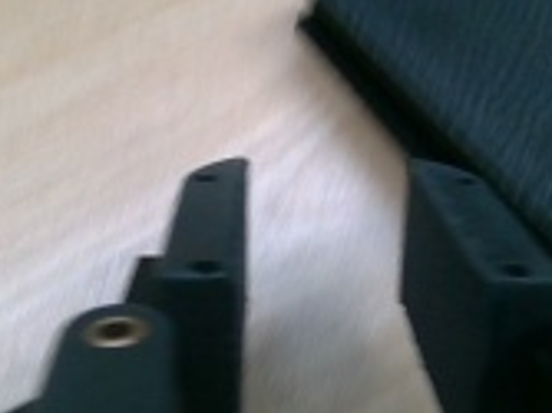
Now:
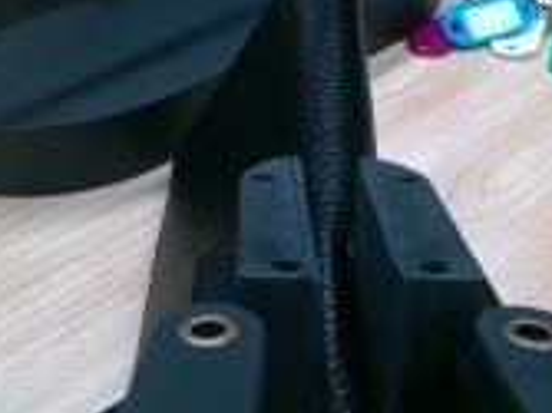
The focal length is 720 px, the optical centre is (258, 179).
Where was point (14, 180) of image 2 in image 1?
out of view
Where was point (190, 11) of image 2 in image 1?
out of view
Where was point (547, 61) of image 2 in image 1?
out of view
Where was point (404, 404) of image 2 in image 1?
on the gripper
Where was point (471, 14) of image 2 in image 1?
out of view
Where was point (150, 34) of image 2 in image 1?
out of view
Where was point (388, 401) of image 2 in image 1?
on the gripper
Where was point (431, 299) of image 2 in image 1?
on the gripper
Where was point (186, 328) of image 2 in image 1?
on the gripper
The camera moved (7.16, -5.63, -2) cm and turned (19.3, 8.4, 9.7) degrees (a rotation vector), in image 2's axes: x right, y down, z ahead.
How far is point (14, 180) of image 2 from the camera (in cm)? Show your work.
Same point in image 1: out of view, so can't triangulate
Depth ≈ 25.7 cm
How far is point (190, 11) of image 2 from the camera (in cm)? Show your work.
Same point in image 1: out of view, so can't triangulate
Depth ≈ 37.6 cm
